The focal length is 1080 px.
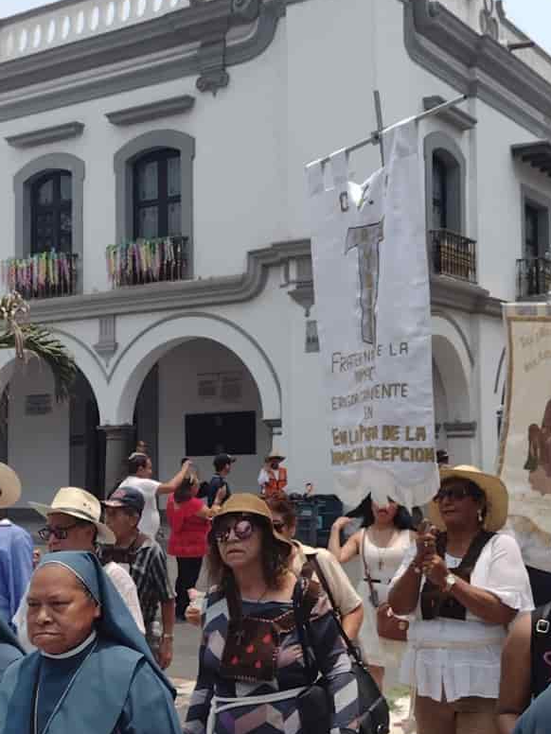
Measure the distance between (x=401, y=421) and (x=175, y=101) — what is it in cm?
1319

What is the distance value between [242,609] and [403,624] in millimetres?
1601

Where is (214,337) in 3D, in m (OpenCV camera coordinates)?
(-0.93, -0.45, 16.39)

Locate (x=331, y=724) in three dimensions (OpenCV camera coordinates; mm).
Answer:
(183, 1157, 3461)

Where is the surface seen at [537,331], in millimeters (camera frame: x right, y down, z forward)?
(1338, -180, 5550)

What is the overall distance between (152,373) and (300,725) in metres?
17.1

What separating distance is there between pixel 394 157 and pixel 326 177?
0.62m

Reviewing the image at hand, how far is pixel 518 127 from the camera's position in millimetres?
19326

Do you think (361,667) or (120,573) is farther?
(120,573)

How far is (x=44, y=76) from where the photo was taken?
18127 millimetres

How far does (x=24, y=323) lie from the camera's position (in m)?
15.8

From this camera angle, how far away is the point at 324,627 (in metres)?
3.57

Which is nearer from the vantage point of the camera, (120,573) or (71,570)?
(71,570)

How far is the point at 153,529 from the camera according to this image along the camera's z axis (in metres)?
8.53

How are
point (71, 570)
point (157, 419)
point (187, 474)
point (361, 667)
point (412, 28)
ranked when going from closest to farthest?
point (71, 570)
point (361, 667)
point (187, 474)
point (412, 28)
point (157, 419)

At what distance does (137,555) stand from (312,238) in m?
1.90

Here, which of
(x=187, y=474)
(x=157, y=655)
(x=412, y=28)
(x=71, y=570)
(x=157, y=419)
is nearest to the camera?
(x=71, y=570)

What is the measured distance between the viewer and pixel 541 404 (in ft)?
18.0

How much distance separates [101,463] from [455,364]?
7.68m

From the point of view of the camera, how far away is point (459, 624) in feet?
13.4

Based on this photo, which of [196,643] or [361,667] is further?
[196,643]

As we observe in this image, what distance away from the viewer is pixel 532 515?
17.4ft

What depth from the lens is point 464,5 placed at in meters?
18.1
